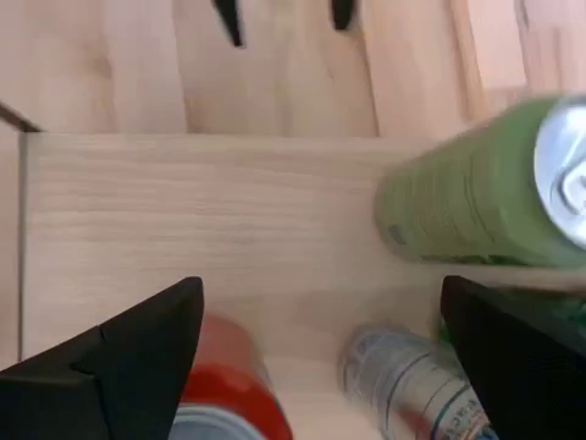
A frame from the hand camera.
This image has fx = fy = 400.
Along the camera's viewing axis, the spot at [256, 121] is 280 millimeters out.
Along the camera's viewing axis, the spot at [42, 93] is 257 millimeters out.
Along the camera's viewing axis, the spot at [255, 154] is 239 millimeters out.
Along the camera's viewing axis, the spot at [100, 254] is 223 millimeters out.
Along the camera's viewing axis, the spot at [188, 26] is 278 millimeters out.
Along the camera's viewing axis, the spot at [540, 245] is 137 millimeters out.
